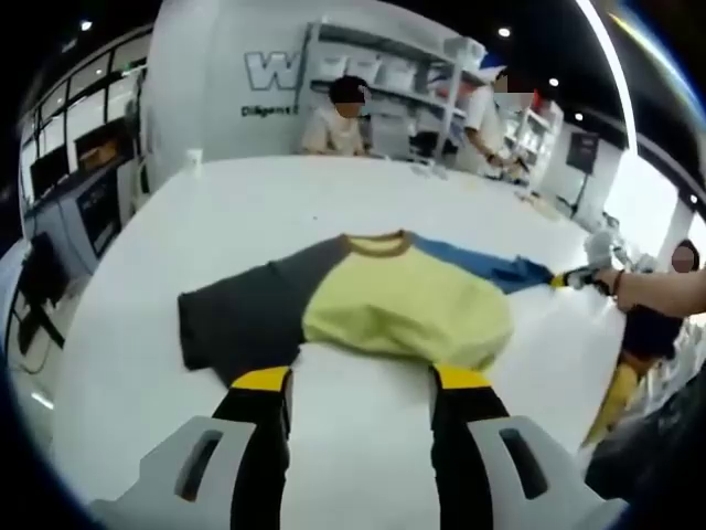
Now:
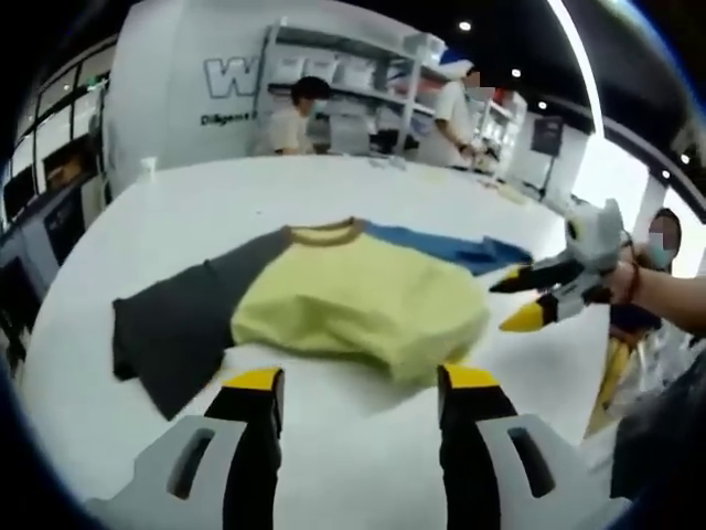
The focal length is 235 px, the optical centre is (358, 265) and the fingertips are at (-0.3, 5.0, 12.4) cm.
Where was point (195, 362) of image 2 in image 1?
[269, 356]
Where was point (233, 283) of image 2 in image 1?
[299, 285]
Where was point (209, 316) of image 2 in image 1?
[279, 315]
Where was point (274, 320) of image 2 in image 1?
[341, 323]
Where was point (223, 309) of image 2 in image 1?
[293, 309]
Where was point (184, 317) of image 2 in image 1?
[251, 315]
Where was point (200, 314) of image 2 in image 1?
[270, 312]
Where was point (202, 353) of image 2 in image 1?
[275, 348]
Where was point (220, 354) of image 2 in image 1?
[294, 350]
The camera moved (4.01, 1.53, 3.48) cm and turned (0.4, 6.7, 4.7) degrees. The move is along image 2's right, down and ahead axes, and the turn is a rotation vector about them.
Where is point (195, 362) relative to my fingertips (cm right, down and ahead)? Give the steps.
In image 1: (269, 356)
Lens distortion: too large to triangulate
Depth by eye ≈ 17.7 cm
Right of the camera ≈ -16.1 cm
Down from the camera ≈ 9.7 cm
From the fingertips = (right, down, depth) - fingertips = (-16.1, 9.7, 17.7) - (-0.3, 5.0, 12.4) = (-15.8, 4.7, 5.3) cm
Between the fingers? no
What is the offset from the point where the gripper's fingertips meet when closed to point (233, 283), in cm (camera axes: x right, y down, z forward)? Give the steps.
In image 1: (299, 285)
Lens distortion: too large to triangulate
Depth by eye ≈ 27.8 cm
Right of the camera ≈ -16.4 cm
Down from the camera ≈ 2.4 cm
From the fingertips = (right, down, depth) - fingertips = (-16.4, 2.4, 27.8) - (-0.3, 5.0, 12.4) = (-16.1, -2.6, 15.4) cm
Between the fingers? no
